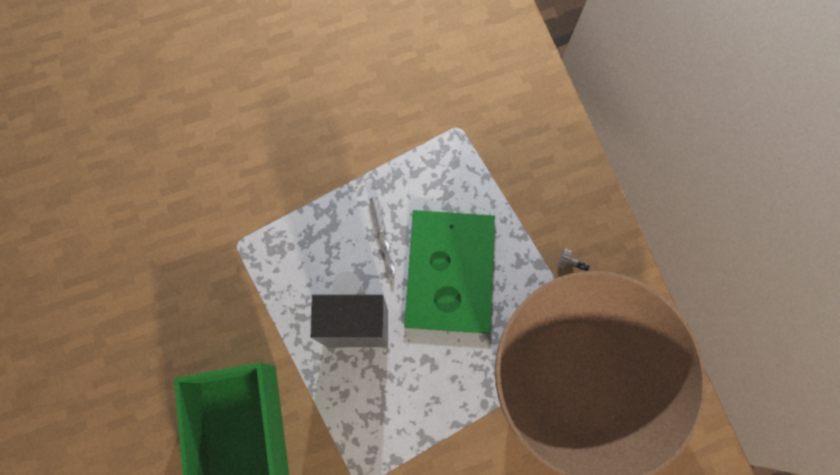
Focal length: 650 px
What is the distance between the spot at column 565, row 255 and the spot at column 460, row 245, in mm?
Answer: 98 mm
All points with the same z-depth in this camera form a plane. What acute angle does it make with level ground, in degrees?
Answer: 14°
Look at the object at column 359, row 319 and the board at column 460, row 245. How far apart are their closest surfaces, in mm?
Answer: 15 mm
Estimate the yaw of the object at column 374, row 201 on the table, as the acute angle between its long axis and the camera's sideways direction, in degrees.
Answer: 76°
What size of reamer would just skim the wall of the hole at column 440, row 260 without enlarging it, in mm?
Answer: 20 mm
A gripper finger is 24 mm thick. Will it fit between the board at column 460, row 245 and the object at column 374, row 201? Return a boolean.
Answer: False
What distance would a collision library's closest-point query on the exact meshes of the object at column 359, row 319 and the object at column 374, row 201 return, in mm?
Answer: 31 mm
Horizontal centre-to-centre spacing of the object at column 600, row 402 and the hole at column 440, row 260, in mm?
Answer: 163 mm
